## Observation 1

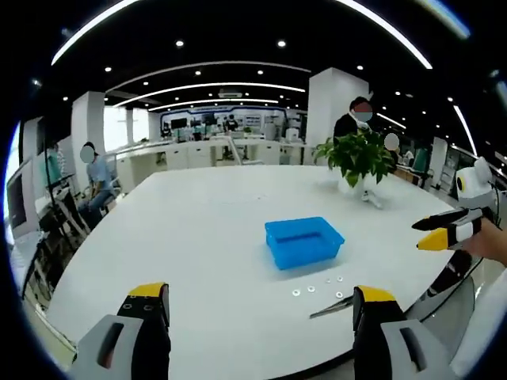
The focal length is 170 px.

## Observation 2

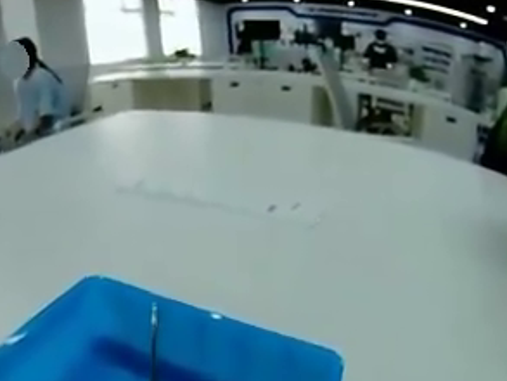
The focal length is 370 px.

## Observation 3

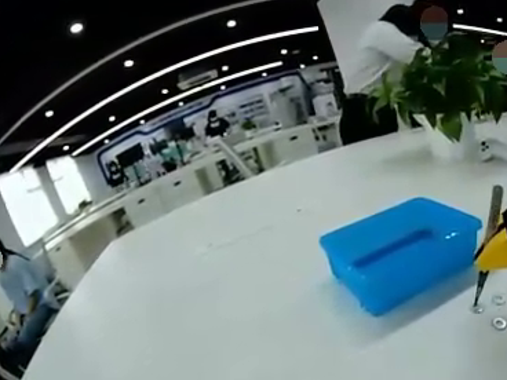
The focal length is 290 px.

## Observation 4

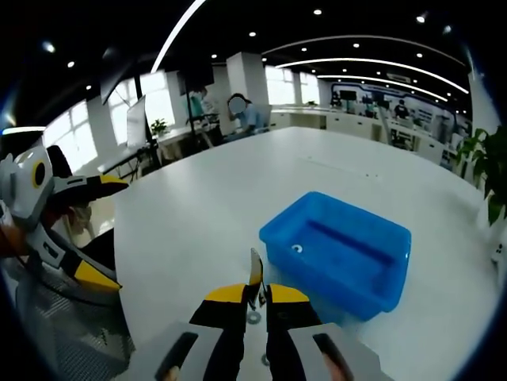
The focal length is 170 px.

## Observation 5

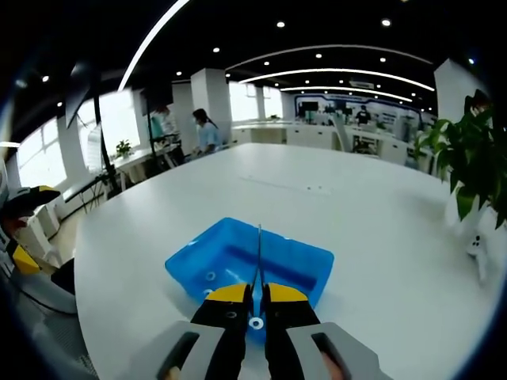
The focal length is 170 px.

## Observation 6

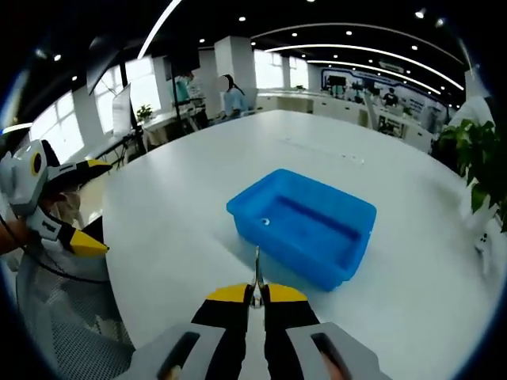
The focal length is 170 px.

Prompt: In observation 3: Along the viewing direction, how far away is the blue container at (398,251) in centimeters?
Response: 33.4

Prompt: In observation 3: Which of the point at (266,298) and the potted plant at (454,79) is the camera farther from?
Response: potted plant at (454,79)

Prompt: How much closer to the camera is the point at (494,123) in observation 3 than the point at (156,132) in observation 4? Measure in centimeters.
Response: 153.3

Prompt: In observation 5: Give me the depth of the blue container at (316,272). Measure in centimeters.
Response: 18.3

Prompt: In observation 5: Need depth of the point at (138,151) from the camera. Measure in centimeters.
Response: 239.7

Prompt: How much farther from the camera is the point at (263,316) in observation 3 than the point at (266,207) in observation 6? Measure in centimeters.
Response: 5.0

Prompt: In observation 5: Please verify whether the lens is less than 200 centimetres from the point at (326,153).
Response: yes

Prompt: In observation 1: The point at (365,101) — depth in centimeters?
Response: 123.1

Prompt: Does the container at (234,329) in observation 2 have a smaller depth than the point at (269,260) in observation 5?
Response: yes

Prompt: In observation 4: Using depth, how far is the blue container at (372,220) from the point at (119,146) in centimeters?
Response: 485.3

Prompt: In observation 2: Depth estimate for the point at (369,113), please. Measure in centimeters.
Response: 452.7

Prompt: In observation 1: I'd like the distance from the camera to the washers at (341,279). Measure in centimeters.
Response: 31.0

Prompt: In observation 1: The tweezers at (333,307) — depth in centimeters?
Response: 25.0

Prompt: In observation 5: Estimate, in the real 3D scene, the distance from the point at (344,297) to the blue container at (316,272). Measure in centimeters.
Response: 5.5

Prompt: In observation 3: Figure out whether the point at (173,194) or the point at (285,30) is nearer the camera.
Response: point at (173,194)

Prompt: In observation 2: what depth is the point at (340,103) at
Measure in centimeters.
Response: 113.4

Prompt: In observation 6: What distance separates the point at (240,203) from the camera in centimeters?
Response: 22.4

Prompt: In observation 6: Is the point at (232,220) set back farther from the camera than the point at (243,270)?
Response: yes

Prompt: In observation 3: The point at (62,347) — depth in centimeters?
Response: 42.2

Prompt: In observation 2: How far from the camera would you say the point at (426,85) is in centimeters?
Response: 423.2

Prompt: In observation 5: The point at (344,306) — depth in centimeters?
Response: 15.3

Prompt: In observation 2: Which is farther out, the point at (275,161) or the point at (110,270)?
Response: point at (275,161)

